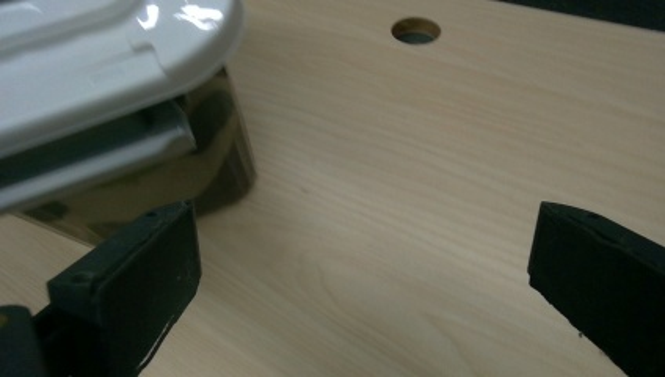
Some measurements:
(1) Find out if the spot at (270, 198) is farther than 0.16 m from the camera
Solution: Yes.
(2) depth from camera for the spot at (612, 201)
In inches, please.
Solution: 8.9 in.
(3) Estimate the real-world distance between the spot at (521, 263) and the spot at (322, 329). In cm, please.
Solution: 12.7 cm.
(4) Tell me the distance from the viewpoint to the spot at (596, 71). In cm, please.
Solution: 29.4 cm.
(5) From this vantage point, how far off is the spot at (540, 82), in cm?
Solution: 29.2 cm.
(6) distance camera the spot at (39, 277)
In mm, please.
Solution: 223 mm.
